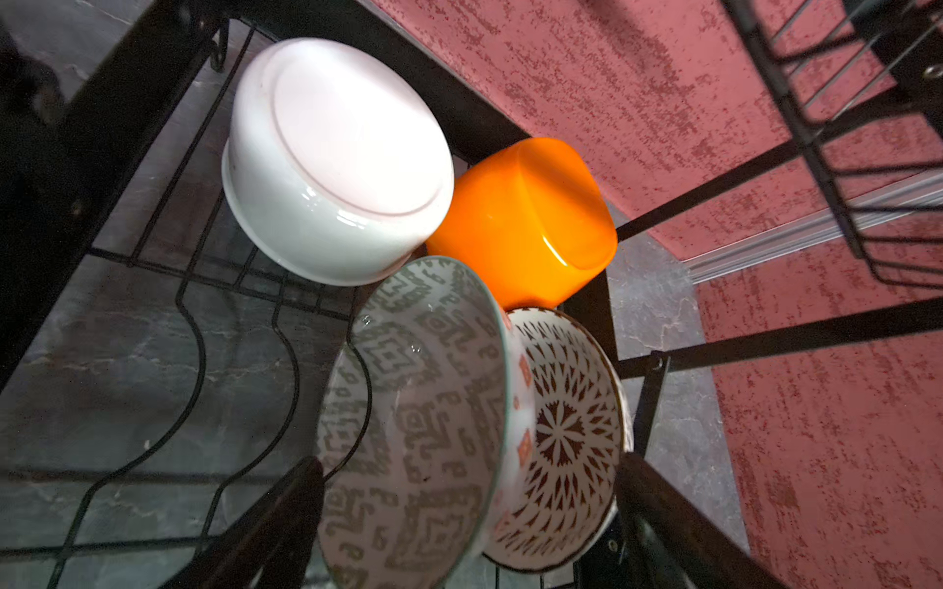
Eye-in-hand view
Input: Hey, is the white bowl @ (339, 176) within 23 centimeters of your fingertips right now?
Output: yes
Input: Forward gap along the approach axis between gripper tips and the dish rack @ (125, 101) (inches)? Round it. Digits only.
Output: 3
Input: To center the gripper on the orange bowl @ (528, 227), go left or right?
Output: right
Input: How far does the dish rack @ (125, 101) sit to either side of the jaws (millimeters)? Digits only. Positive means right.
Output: -120
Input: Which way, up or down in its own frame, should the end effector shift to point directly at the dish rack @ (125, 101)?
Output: up
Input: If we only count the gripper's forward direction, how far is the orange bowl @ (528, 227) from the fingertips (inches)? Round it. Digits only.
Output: 4
